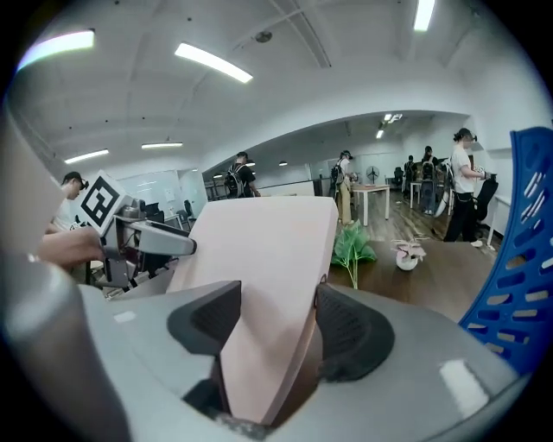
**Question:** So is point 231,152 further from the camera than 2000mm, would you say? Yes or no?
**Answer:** Yes

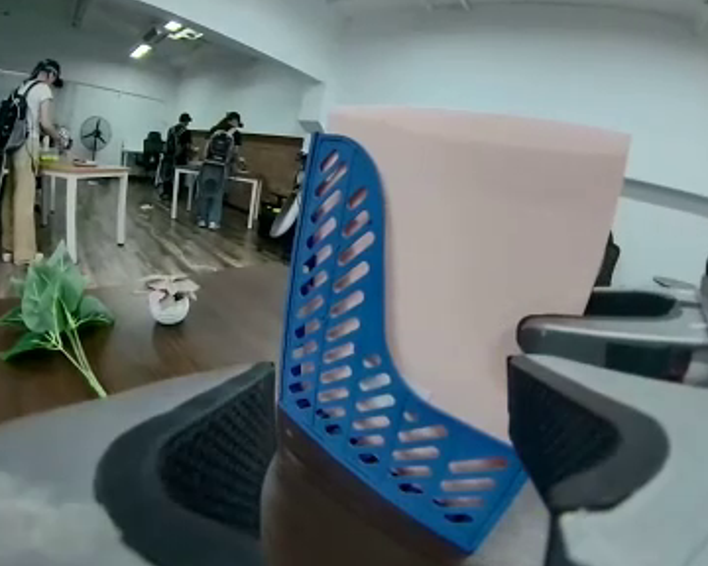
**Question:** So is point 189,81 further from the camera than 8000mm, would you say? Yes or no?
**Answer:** No

